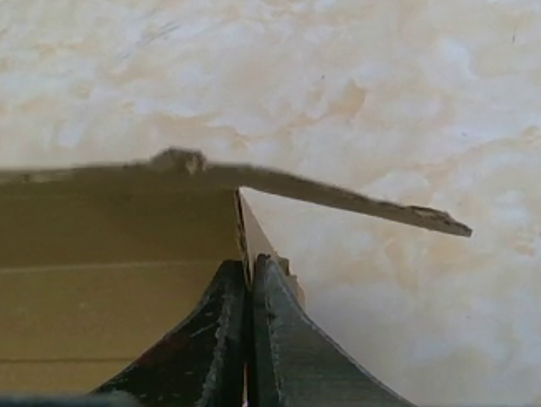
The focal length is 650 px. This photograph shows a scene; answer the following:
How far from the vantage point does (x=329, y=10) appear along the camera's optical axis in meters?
0.322

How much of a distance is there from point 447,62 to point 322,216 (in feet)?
0.308

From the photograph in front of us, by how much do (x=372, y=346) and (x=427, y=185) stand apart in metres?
0.070

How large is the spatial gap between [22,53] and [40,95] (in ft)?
0.122

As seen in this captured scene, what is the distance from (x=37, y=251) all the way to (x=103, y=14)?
0.664 feet

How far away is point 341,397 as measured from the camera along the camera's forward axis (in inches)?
2.99

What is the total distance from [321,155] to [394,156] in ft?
0.101

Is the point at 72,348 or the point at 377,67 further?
the point at 377,67

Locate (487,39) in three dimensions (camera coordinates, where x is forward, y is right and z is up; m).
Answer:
(0.293, 0.098, 0.075)

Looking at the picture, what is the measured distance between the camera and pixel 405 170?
0.267m

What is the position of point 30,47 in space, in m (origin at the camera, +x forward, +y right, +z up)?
(0.354, -0.132, 0.086)

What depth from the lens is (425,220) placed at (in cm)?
24.8

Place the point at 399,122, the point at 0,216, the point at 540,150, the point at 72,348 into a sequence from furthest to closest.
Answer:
the point at 399,122
the point at 540,150
the point at 72,348
the point at 0,216

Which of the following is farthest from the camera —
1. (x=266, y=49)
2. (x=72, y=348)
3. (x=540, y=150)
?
(x=266, y=49)

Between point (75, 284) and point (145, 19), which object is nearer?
point (75, 284)

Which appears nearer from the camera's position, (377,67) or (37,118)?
(377,67)

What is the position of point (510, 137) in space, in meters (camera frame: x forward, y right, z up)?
(0.264, 0.098, 0.027)

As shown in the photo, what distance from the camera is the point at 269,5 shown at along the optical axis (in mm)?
333

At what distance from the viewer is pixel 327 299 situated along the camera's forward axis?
24.5cm

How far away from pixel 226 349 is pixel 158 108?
0.232 m

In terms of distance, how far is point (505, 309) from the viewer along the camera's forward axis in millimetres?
230

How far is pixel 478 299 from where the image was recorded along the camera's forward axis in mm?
233

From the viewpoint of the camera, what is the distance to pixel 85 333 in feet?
0.748
